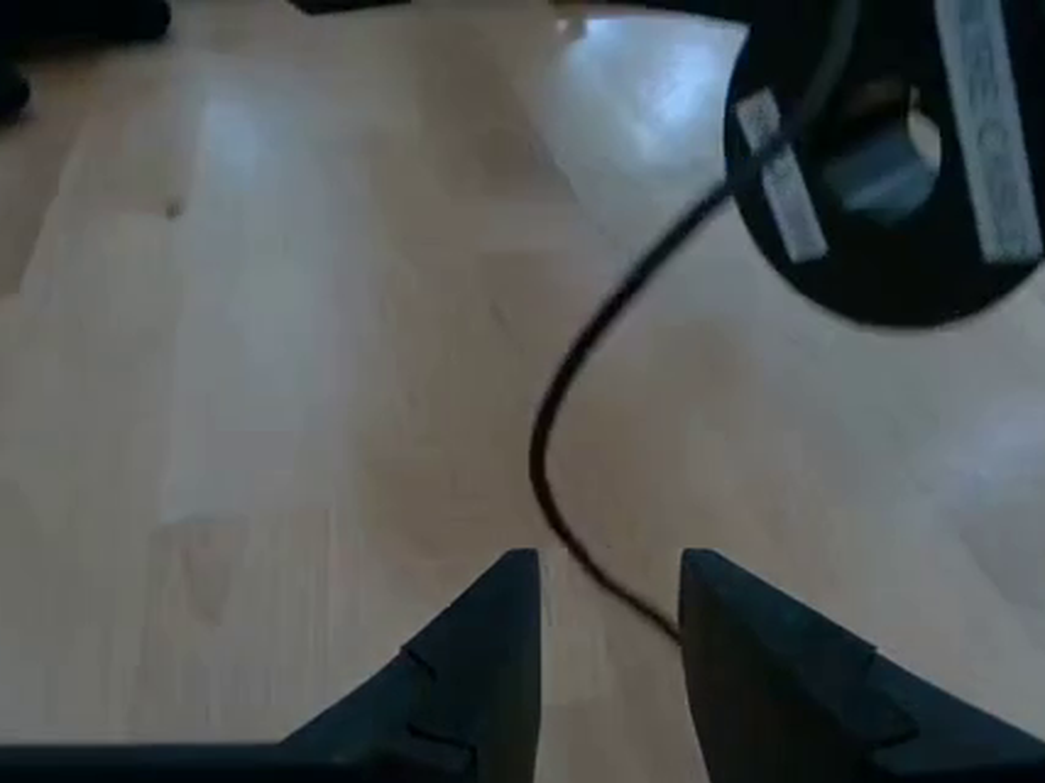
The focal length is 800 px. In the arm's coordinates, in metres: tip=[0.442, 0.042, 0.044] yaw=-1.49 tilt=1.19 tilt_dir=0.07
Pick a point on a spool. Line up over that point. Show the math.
Spool: at (943, 148)
Going straight down, the gripper lands at: (583, 739)
Error right in the picture: about 0.055 m
Error up in the picture: about 0.063 m
Picture right, in the arm's axes = (cos(yaw), sin(yaw)) = (cos(-1.49), sin(-1.49)) = (0.081, -0.997)
Picture up, in the arm's axes = (-sin(yaw), cos(yaw)) = (0.997, 0.081)
Move = error right * picture right + error up * picture up = 0.055 * (0.081, -0.997) + 0.063 * (0.997, 0.081) = (0.067, -0.050) m
Target = tip + move = (0.442, 0.042) + (0.067, -0.050) = (0.509, -0.008) m
Distance to move = sqrt(0.067^2 + (-0.050)^2) = 0.084 m
Lined up to begin with (within 0.02 m)? 0.084 >= 0.02, so no
